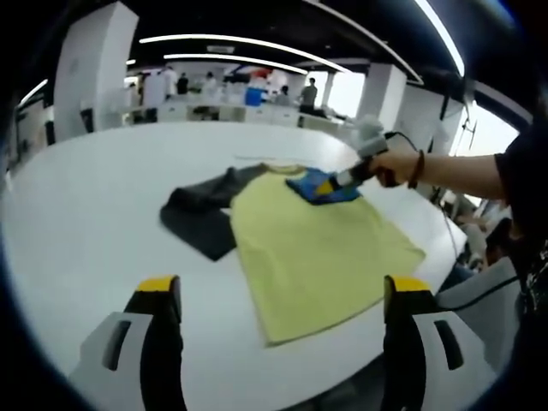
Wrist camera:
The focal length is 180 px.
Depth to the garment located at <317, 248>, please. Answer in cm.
29 cm.
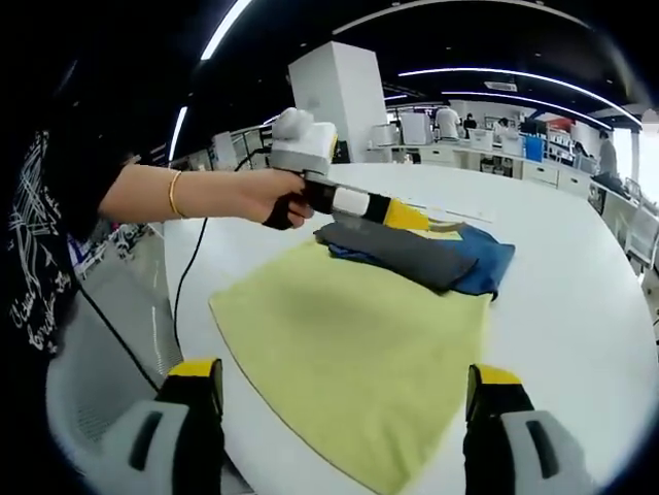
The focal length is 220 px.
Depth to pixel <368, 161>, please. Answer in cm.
285 cm.
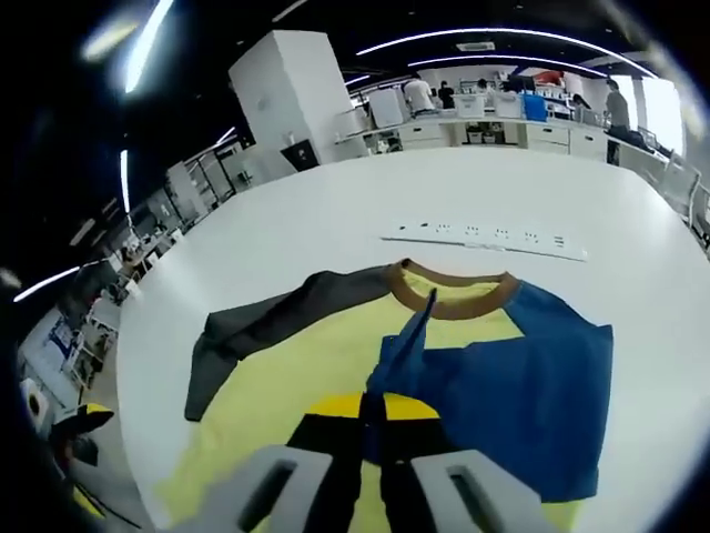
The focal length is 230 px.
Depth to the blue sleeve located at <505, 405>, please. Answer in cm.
13 cm.
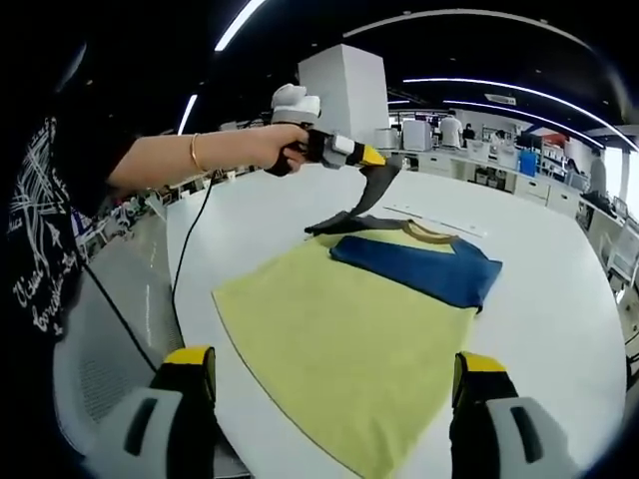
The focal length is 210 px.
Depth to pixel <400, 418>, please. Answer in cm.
14 cm.
